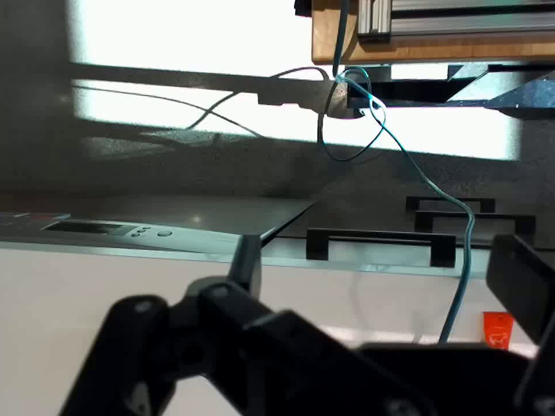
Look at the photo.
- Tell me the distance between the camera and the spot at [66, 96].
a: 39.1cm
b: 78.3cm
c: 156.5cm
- c: 156.5cm
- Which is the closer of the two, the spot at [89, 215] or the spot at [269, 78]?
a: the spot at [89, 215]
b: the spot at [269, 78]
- a: the spot at [89, 215]
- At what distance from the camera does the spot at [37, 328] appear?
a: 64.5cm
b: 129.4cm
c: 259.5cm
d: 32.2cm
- a: 64.5cm
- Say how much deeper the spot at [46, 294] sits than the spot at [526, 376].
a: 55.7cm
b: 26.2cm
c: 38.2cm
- a: 55.7cm
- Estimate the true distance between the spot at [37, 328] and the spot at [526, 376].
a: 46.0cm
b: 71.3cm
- b: 71.3cm
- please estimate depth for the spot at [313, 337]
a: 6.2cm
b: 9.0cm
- b: 9.0cm
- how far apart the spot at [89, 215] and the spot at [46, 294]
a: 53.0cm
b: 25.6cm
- b: 25.6cm
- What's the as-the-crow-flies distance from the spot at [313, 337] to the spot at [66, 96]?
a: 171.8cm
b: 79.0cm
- a: 171.8cm
